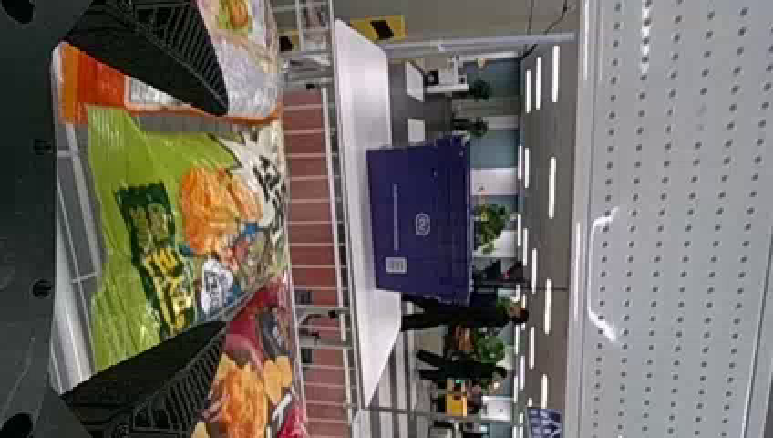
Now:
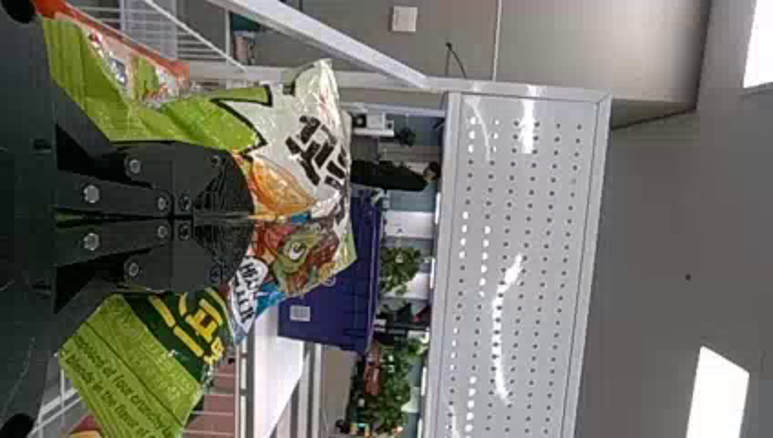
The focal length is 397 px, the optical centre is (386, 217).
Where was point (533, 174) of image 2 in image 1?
[710, 27]
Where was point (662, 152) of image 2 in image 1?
out of view
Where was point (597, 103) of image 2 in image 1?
out of view
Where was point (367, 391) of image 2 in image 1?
[459, 349]
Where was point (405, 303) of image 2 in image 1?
[492, 262]
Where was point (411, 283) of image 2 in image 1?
[497, 241]
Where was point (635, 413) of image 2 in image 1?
out of view
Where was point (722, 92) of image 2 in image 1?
out of view
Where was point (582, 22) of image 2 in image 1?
out of view
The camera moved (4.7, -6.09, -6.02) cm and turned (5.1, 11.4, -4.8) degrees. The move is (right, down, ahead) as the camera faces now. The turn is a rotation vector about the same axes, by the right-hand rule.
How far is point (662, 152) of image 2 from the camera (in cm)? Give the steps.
Match in image 1: out of view, so can't triangulate
Depth by eye ≈ 220.4 cm
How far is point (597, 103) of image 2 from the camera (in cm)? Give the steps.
Match in image 1: out of view, so can't triangulate
Depth by eye ≈ 45.9 cm
